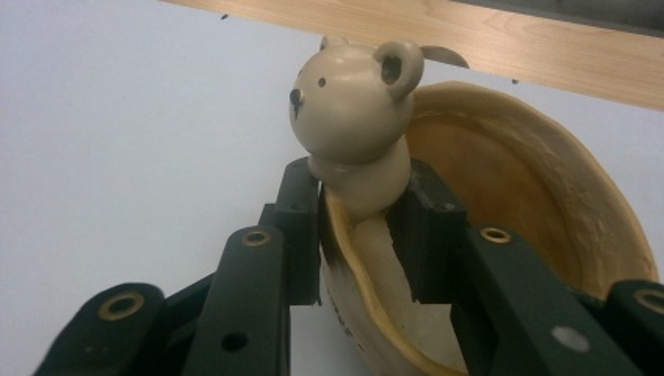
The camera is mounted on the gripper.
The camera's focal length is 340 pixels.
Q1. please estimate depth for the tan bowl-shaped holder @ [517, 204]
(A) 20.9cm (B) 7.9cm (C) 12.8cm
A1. C

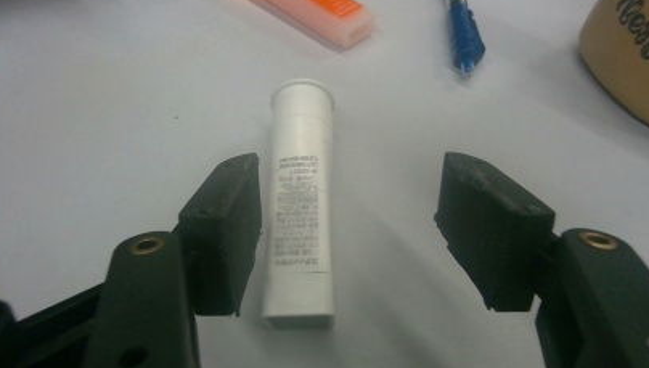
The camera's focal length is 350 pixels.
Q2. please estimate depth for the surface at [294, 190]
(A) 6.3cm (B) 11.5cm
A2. B

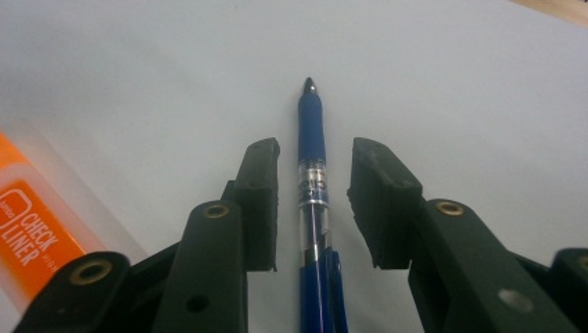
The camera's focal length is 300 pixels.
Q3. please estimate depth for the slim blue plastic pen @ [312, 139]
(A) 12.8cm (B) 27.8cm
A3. A

